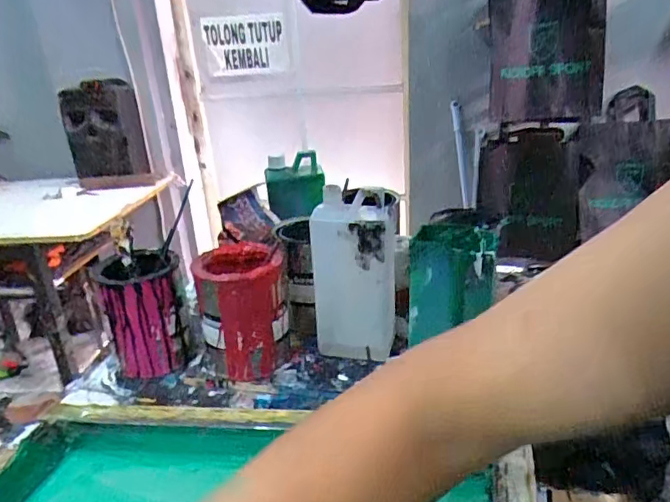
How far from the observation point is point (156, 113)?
203.6 centimetres

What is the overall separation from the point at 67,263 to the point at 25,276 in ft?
0.387

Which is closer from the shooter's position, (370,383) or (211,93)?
(370,383)

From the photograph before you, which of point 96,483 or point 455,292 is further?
point 455,292

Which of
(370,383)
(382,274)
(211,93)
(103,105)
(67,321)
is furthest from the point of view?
(211,93)

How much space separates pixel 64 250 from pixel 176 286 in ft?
3.383

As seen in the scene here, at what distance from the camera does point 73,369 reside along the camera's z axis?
173.9 centimetres

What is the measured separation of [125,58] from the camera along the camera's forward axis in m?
1.940

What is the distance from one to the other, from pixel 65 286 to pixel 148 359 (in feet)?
3.515

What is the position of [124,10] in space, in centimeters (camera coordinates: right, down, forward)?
(-72.1, -82.5, 185.9)

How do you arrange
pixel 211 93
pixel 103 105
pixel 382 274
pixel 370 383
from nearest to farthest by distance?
1. pixel 370 383
2. pixel 382 274
3. pixel 103 105
4. pixel 211 93

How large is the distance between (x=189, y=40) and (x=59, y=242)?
90.7cm

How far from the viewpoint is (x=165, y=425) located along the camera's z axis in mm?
521

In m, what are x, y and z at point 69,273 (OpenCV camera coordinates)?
(-0.786, 0.067, 1.589)

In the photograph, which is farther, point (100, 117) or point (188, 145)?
point (188, 145)

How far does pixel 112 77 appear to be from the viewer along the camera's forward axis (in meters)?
1.998

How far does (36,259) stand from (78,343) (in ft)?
1.000

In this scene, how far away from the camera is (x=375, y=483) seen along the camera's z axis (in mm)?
313

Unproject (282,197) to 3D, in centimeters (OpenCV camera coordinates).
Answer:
(-8.8, -9.0, 88.9)

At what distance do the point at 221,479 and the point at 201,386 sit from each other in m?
0.209

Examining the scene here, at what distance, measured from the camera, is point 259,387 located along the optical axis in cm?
65.1

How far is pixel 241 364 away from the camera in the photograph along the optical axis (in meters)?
0.649

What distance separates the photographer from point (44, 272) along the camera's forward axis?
1.585 m
